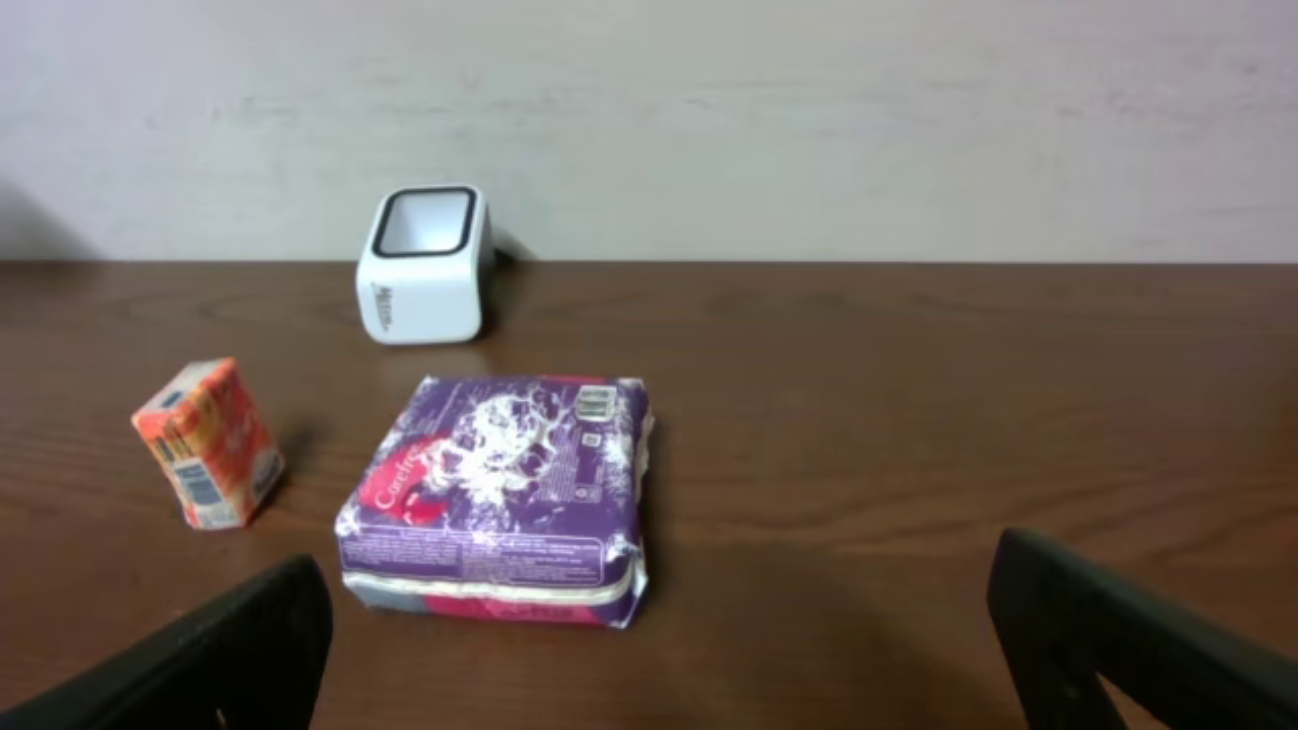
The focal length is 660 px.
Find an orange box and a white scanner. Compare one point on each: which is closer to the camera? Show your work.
Orange box: pixel (199, 426), depth: about 30.6 cm
White scanner: pixel (426, 256), depth: about 46.5 cm
Depths: 30.6 < 46.5
Answer: orange box
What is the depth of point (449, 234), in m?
0.484
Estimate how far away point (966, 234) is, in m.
0.569
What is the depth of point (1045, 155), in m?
0.529
